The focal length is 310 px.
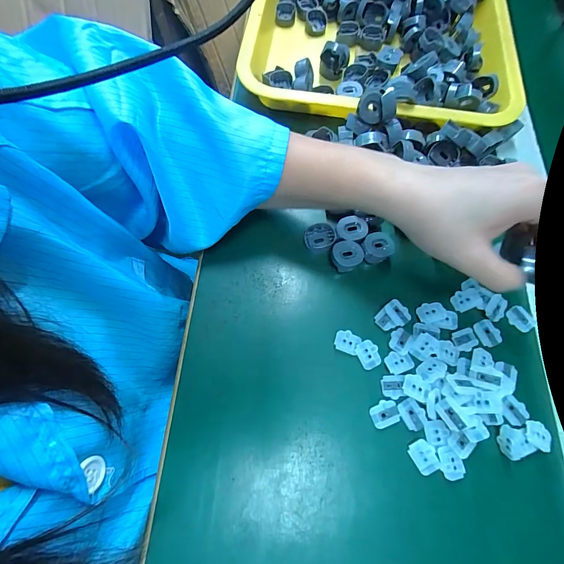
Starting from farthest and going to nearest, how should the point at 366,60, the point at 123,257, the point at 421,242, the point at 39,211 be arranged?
the point at 366,60, the point at 123,257, the point at 421,242, the point at 39,211

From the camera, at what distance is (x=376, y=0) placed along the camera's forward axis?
38.2 cm

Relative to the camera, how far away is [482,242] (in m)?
0.191

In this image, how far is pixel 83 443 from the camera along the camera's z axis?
175mm

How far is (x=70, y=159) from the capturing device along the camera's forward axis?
18.3cm

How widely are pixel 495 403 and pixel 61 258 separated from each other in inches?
12.20

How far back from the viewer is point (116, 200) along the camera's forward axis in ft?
0.738

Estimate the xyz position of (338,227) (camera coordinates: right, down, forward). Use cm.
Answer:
(5.2, -5.0, 28.4)

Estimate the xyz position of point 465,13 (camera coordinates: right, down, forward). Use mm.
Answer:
(223, -326, 376)

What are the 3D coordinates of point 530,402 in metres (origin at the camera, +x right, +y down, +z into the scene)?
(0.196, 0.095, 0.243)

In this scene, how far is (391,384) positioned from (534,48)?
48.37 inches

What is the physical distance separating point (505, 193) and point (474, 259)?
1.65 inches

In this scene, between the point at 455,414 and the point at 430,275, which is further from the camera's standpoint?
the point at 430,275

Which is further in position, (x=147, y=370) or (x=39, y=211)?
(x=147, y=370)

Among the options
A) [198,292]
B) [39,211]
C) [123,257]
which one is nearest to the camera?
[39,211]

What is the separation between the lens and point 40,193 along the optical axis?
167 mm

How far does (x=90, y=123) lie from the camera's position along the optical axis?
0.190 metres

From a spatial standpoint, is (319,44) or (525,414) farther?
(319,44)

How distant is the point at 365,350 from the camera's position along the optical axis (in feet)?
0.828

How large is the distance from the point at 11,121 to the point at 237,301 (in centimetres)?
17.9

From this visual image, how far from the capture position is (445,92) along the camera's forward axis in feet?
1.059

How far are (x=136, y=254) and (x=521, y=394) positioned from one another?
1.066 feet

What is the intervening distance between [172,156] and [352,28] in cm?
31.3
